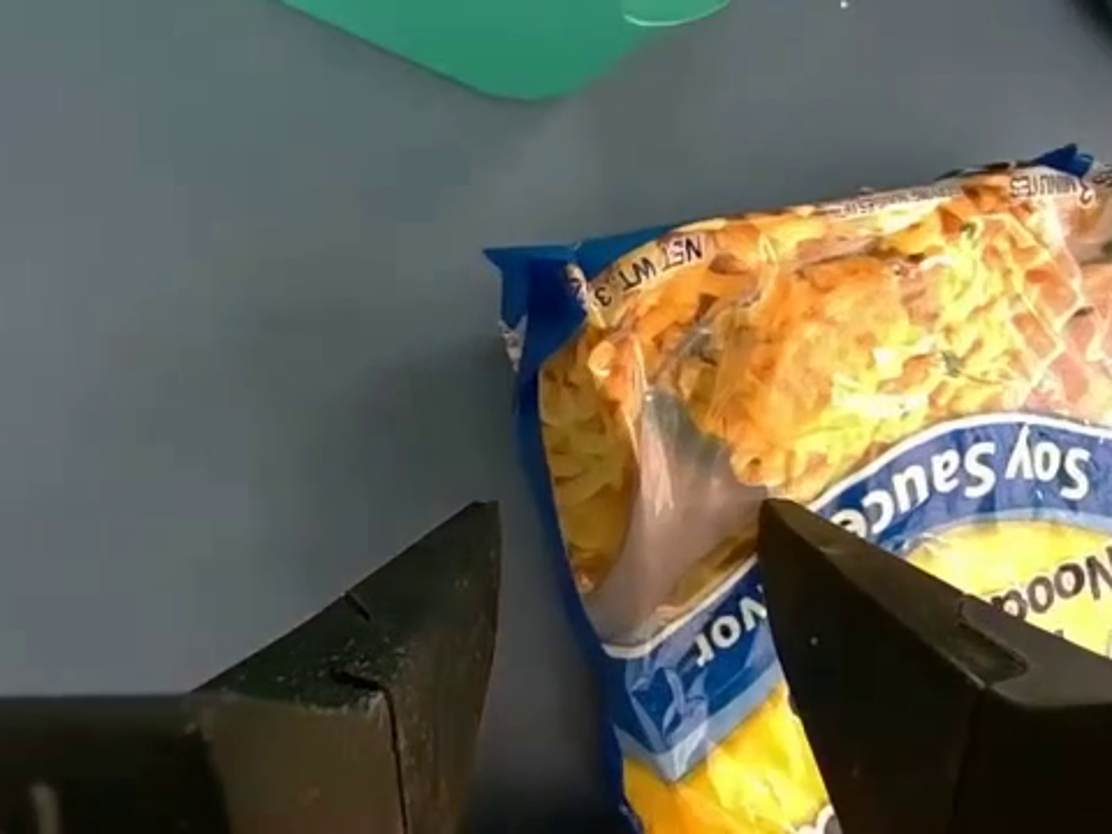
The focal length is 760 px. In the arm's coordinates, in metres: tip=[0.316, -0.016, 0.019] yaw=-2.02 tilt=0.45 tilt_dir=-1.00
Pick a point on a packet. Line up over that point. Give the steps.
Packet: at (888, 357)
Spot straight below the gripper: (648, 539)
Gap right in the picture ≈ 0.037 m
Gap up in the picture ≈ 0.027 m
Picture right, in the arm's axes = (cos(yaw), sin(yaw)) = (cos(-2.02), sin(-2.02)) = (-0.434, -0.901)
Picture up, in the arm's axes = (-sin(yaw), cos(yaw)) = (0.901, -0.434)
Move = gap right × picture right + gap up × picture up = 0.037 × (-0.434, -0.901) + 0.027 × (0.901, -0.434) = (0.008, -0.045) m
Target = tip + move = (0.316, -0.016) + (0.008, -0.045) = (0.324, -0.061) m
Length of the move = √(0.008² + (-0.045)²) = 0.046 m
Lined up to begin with (within 0.02 m)? 0.046 ≥ 0.02, so no
